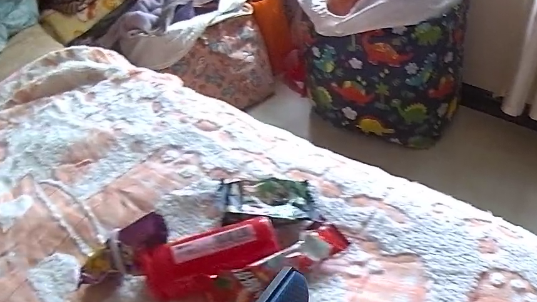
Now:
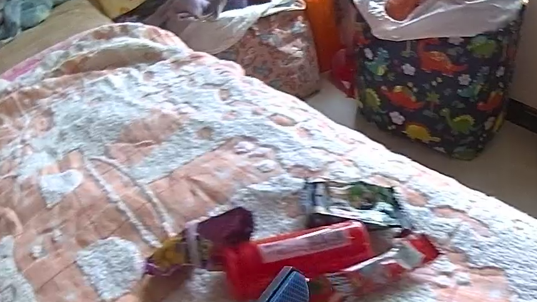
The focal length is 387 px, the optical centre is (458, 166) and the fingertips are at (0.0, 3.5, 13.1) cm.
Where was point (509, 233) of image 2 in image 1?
[427, 217]
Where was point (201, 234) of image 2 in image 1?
[122, 241]
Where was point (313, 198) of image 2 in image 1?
[227, 198]
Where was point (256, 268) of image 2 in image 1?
[170, 269]
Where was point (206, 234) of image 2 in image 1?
[126, 241]
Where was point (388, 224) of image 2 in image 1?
[297, 217]
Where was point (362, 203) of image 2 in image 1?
[275, 199]
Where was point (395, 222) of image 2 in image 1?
[305, 215]
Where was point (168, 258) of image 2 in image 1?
[97, 266]
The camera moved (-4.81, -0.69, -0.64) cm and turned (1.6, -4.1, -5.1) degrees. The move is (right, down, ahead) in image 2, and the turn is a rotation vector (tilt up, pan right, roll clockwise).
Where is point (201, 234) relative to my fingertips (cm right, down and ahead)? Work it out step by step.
Same point in image 1: (122, 241)
Lens distortion: too large to triangulate
Depth by eye ~ 18.6 cm
Right of the camera ~ -15.0 cm
Down from the camera ~ 3.9 cm
Offset = (right, down, depth) - fingertips = (-15.0, 3.9, 18.6) - (0.0, 3.5, 13.1) = (-15.0, 0.4, 5.5) cm
Would the fingertips close on that exact spot? no
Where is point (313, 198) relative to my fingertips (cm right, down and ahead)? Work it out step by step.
Same point in image 1: (227, 198)
Lens distortion: too large to triangulate
Depth by eye ~ 25.7 cm
Right of the camera ~ -10.2 cm
Down from the camera ~ 2.2 cm
Offset = (right, down, depth) - fingertips = (-10.2, 2.2, 25.7) - (0.0, 3.5, 13.1) = (-10.2, -1.3, 12.6) cm
Would the fingertips close on that exact spot? no
